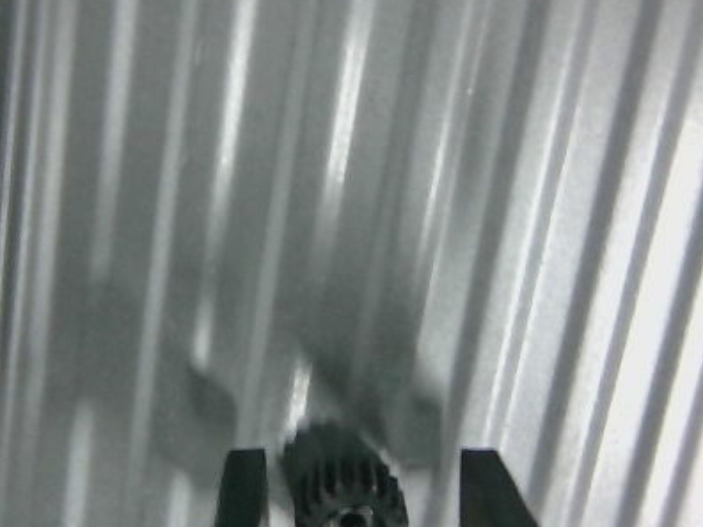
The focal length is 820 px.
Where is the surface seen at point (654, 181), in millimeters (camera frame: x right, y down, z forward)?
(57, -15, 156)

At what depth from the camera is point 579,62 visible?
0.485 ft

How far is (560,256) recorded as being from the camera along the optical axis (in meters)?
0.158

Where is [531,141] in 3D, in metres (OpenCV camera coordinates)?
(0.033, -0.023, 0.151)

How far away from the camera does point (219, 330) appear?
155mm

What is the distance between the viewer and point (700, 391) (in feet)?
0.558

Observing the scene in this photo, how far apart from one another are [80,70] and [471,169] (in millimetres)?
72

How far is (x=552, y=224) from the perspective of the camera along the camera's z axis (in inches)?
6.15

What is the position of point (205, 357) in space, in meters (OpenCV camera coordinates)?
(-0.028, 0.018, 0.156)

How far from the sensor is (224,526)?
13.1cm

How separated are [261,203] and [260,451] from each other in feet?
0.156

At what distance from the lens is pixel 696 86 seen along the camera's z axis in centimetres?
15.2

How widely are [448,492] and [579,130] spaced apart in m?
0.076

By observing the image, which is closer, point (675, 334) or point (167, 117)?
point (167, 117)

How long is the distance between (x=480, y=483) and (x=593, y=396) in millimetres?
35

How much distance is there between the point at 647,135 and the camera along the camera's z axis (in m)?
0.153

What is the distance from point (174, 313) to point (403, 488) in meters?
0.058

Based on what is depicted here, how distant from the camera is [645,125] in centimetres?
15.3

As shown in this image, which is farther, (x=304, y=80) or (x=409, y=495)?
(x=409, y=495)

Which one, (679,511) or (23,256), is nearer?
(23,256)

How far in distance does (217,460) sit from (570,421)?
0.070m
